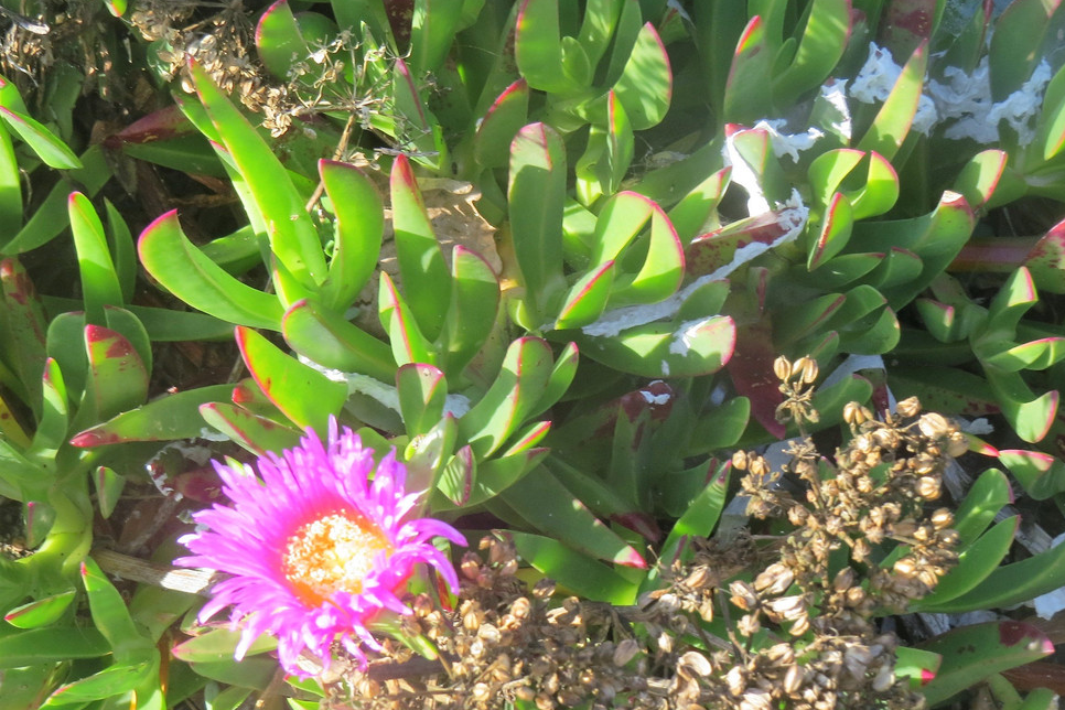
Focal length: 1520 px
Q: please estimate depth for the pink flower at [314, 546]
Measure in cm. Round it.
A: 45cm.
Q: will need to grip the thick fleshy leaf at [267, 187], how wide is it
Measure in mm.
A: 13mm.
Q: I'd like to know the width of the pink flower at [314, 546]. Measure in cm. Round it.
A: 8cm.
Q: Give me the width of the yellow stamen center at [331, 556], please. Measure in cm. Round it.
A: 3cm.
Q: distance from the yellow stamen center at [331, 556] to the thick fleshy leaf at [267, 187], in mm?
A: 120mm.
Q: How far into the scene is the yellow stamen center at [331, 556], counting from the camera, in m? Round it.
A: 0.45m.
